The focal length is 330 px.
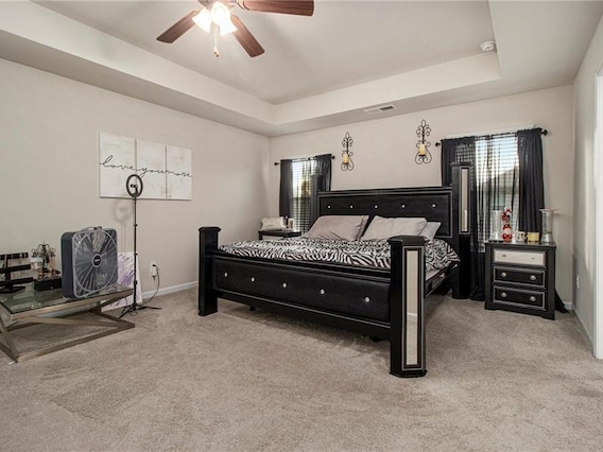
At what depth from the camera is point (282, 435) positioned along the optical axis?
1.61m

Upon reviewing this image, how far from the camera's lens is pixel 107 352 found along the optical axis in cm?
256

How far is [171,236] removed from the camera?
4483 mm

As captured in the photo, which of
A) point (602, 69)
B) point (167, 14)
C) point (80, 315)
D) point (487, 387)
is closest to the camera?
point (487, 387)

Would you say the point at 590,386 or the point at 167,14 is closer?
the point at 590,386

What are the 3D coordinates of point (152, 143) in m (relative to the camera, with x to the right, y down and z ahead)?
(-1.92, -1.06, 4.23)

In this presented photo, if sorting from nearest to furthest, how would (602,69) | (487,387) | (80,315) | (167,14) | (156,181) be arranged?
(487,387), (602,69), (167,14), (80,315), (156,181)

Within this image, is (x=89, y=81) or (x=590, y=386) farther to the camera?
(x=89, y=81)

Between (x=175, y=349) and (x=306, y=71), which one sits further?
(x=306, y=71)

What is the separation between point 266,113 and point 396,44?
2.30m

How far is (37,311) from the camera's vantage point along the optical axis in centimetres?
250

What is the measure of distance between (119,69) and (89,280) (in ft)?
6.81

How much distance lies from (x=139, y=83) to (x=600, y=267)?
4534mm

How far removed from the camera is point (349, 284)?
2523mm

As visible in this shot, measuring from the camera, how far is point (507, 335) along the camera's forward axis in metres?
2.89

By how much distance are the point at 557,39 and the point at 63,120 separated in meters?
4.68

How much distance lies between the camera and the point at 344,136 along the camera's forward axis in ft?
17.3

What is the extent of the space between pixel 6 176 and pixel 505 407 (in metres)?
4.32

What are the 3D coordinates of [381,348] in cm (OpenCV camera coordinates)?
(63, 97, 263)

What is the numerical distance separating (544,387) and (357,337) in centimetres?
129

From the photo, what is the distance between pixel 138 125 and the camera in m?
4.10

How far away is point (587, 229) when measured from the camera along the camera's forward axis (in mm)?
2894

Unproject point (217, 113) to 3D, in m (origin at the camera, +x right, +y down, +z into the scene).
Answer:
(-1.19, -1.59, 4.64)
